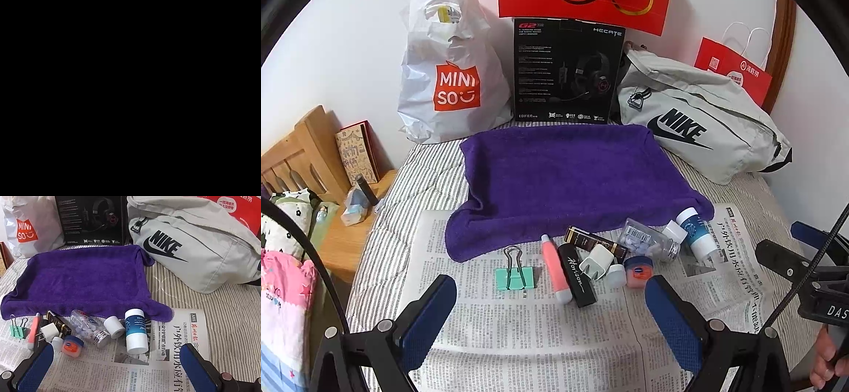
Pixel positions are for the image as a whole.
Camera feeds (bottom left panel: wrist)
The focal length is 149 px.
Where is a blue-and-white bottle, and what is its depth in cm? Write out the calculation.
Location: (135, 331)
Edge pixels: (125, 332), (146, 331)
Apparent span = sqrt((146 - 125)^2 + (332 - 331)^2) = 21 px
True span ≈ 3.5 cm
Distance from the camera = focal length * true span / apparent span = 149 * 3.5 / 21 = 24.8 cm
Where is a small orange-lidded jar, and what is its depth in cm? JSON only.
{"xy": [71, 345], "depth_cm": 24.0}
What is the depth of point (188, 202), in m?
0.261
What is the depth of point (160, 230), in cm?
32.7
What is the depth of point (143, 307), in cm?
27.0
